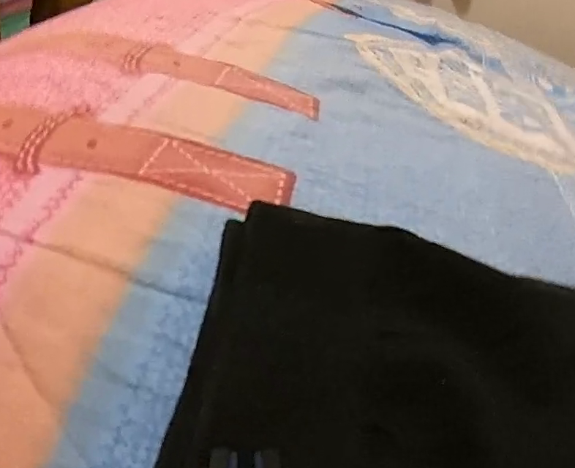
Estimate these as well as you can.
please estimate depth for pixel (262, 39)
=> 38.6 centimetres
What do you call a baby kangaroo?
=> A joey
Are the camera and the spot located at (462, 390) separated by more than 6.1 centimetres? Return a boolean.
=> true
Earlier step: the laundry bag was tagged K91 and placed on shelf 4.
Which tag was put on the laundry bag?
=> K91
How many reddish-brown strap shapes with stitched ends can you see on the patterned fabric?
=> Two
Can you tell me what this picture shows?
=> A piece of plain black fabric lies on a colourful pink, orange and blue patterned cloth with strap-like designs.
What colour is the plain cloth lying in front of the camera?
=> Black
